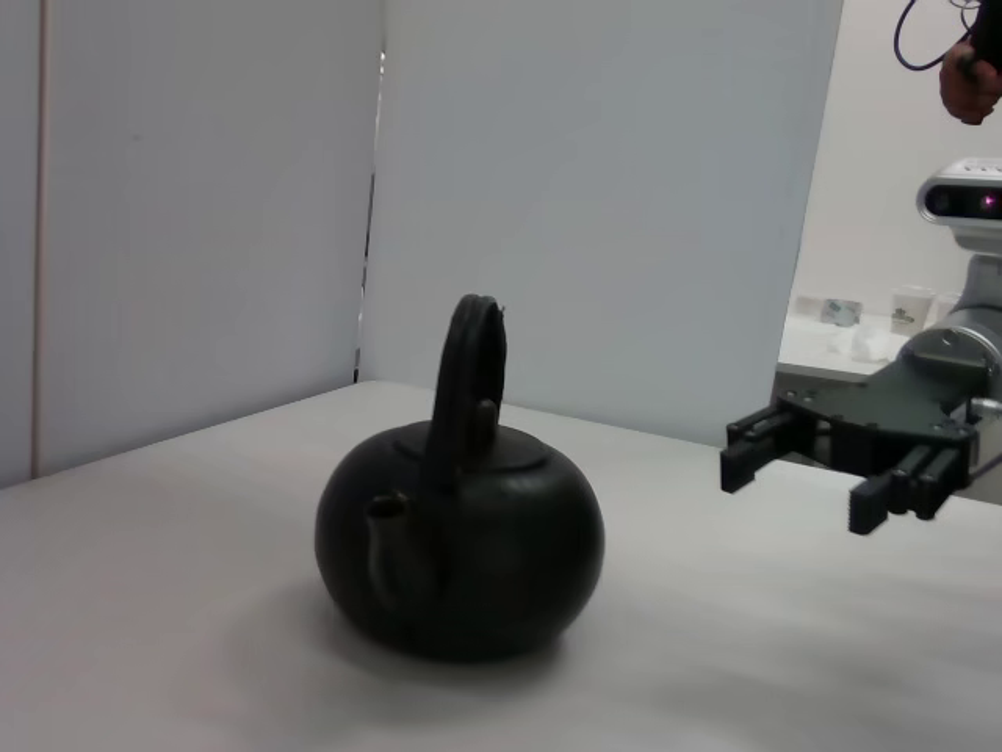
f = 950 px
Is the width of the spout at (x=401, y=563) over 3.7 cm?
No
Looking through the camera, how would the spout at (x=401, y=563) have to move, left/right, up/down and forward/back, to end up at the handle at (x=472, y=375)? Answer in centimeters. Round it. Use signs: + is right and down and forward.
(3, -7, 4)
In the picture, does the path from the handle at (x=472, y=375) to the teapot at (x=461, y=533) go down or up?
down
